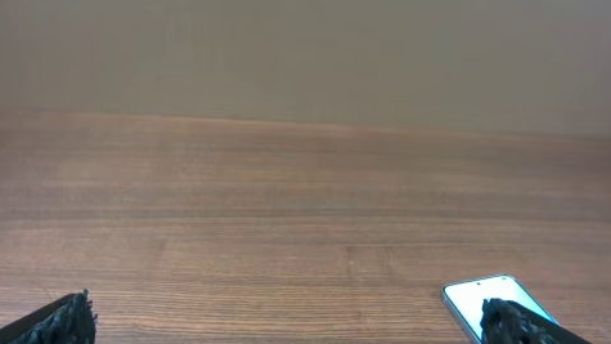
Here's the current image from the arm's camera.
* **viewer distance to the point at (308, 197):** 45.6 cm
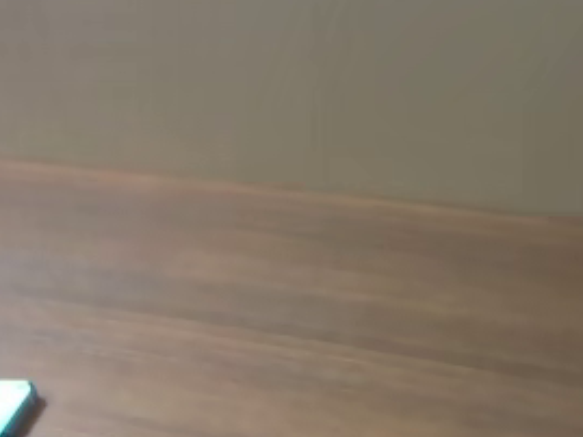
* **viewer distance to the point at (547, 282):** 49.7 cm
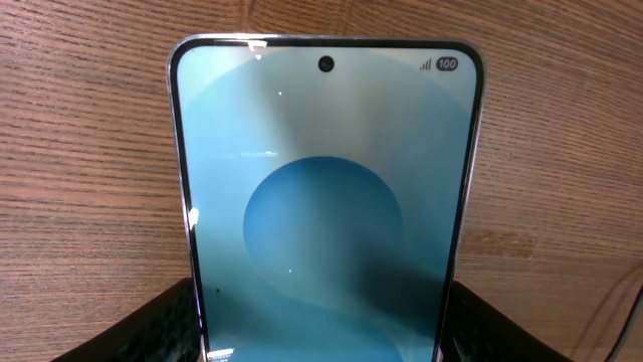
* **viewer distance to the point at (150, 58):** 11.3 cm
